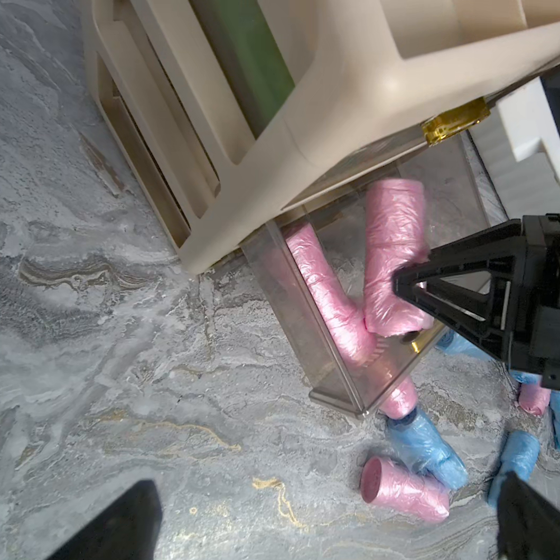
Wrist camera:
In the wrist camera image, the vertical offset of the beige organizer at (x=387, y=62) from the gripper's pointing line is 10 centimetres up.
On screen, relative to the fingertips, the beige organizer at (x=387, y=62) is higher.
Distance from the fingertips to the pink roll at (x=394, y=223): 19 centimetres.
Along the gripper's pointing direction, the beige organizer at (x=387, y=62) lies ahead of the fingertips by 4 centimetres.
